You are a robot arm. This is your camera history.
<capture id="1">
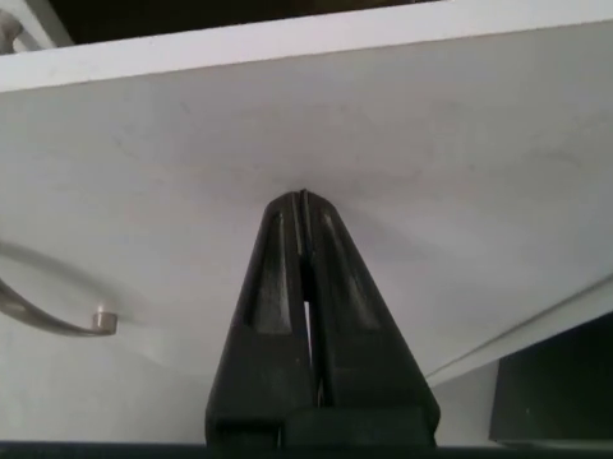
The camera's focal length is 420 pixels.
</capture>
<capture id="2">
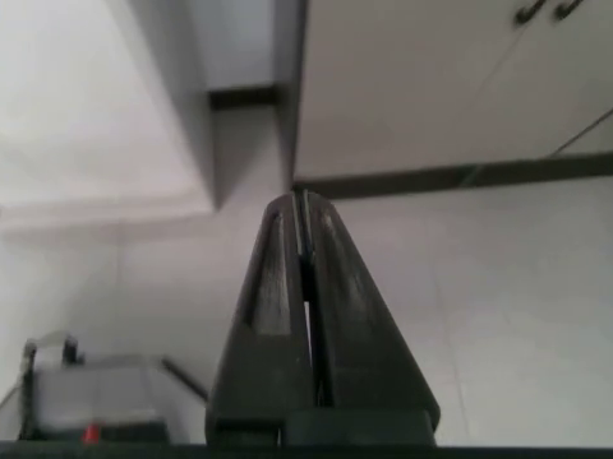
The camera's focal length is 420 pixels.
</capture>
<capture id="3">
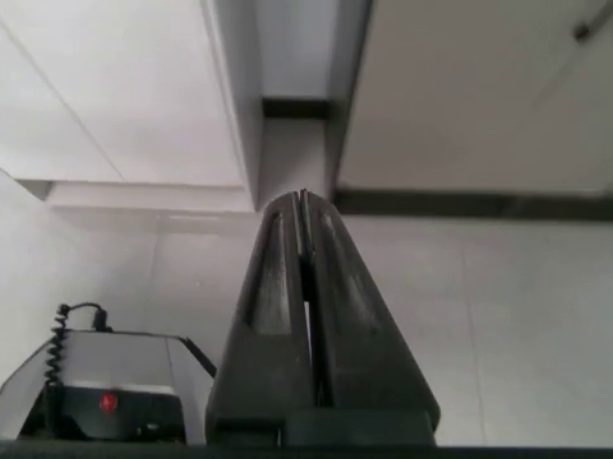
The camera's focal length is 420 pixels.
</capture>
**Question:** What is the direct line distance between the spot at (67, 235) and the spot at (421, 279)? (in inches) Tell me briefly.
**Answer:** It comes to 31.4 inches.

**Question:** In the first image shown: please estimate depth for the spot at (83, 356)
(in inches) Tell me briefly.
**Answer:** 32.9 inches or so.

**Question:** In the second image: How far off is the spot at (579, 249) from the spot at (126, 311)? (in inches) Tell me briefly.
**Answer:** roughly 40.5 inches

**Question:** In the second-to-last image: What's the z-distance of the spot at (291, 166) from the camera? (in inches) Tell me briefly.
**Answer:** About 37.8 inches.

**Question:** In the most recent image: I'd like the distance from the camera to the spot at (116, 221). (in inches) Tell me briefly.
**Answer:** Close to 36.3 inches.

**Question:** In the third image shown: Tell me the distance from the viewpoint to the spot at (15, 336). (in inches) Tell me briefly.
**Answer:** Around 34.2 inches.

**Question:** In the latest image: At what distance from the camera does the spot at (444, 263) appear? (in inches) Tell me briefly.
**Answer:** Estimated at 37.8 inches.

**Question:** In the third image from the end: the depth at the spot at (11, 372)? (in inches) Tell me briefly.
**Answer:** About 32.8 inches.

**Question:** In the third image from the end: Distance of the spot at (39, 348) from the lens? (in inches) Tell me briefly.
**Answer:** The depth is 33.4 inches.

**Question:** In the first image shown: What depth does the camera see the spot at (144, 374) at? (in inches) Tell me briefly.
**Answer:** Roughly 32.0 inches from the viewpoint.

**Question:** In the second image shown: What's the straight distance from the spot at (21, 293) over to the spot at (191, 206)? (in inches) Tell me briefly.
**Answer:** Best guess: 16.3 inches.

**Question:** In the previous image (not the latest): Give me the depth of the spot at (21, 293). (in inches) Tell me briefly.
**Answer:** It's about 34.1 inches away.

